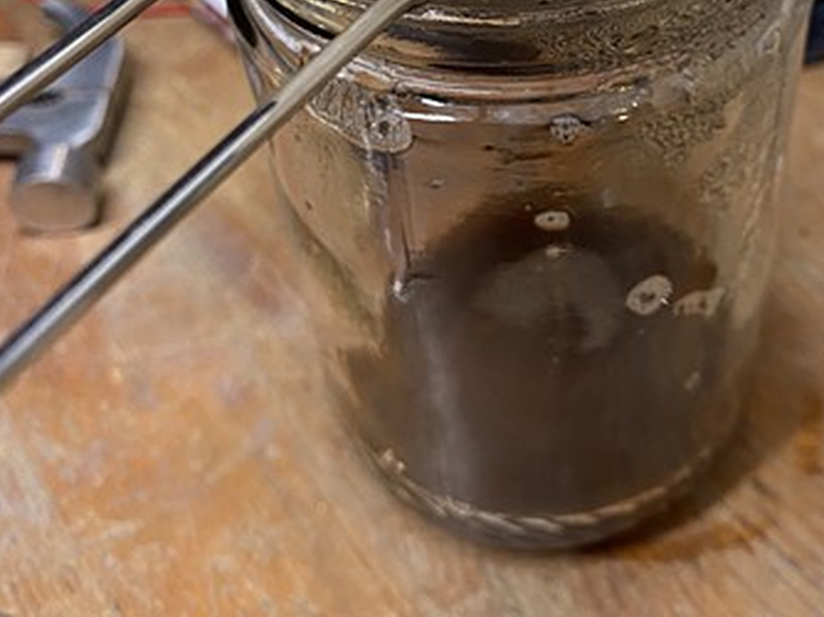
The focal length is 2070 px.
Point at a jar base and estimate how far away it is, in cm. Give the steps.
Position in the image: (541, 521)
Edge pixels: (400, 499), (689, 489)
Apparent size = √((689 - 400)² + (499 - 489)²) = 289 px
Physical size ≈ 6.5 cm
Depth = focal length · physical size / apparent size = 2070 · 6.5 / 289 = 46.6 cm
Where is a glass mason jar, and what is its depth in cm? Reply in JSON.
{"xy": [534, 218], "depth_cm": 43.3}
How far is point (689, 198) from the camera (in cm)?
44.9
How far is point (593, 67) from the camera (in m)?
0.410
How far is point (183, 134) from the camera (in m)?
0.577
